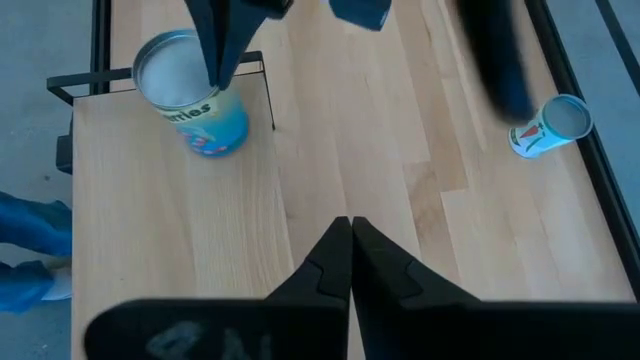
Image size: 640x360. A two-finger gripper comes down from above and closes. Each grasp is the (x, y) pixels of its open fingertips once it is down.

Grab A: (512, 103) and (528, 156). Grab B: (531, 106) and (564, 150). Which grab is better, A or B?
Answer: B

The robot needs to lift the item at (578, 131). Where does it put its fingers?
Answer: [[533, 101], [570, 150]]

